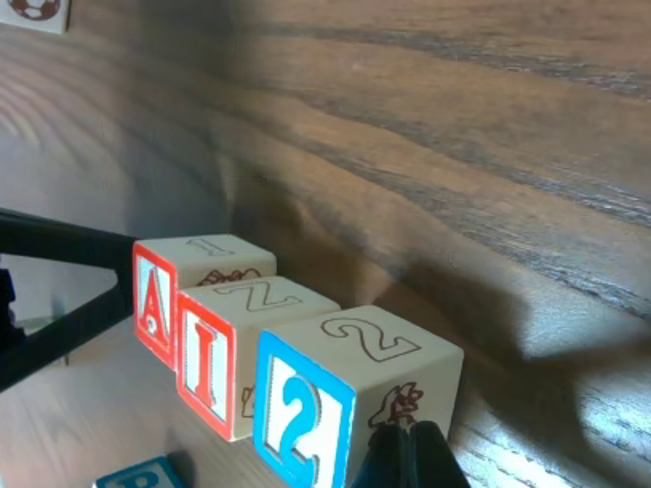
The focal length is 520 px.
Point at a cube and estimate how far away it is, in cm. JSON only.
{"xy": [184, 261], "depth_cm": 13.4}
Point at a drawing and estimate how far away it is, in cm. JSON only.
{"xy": [379, 349], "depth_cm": 10.1}
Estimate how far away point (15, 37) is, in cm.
33.4
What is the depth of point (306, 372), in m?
0.095
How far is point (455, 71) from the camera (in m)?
0.100
